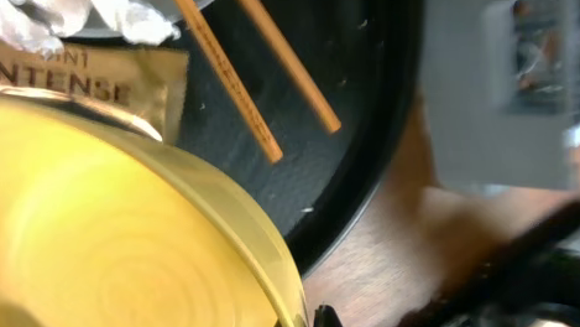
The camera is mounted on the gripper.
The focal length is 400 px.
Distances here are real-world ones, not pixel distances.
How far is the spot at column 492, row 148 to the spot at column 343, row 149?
Roughly 3.8 in in a straight line.
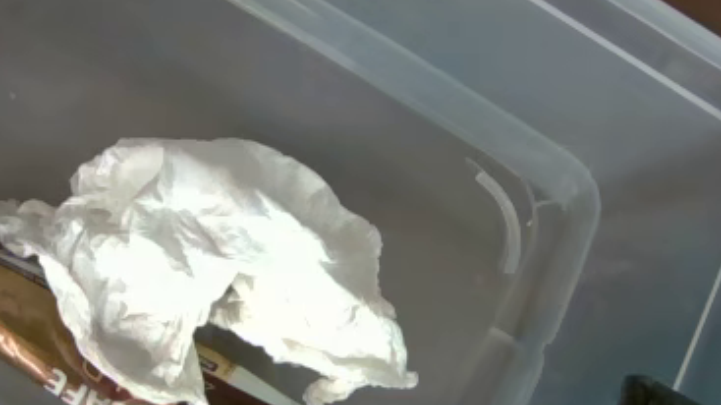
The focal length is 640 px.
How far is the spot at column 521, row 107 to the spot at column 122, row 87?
Roughly 5.7 in in a straight line.
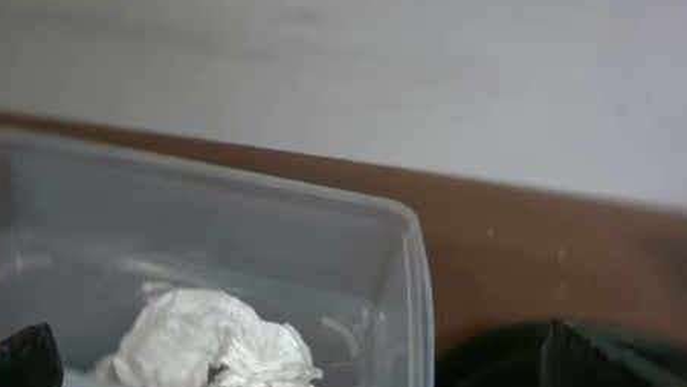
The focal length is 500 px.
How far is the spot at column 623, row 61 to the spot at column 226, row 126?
Roughly 18.7 in in a straight line.
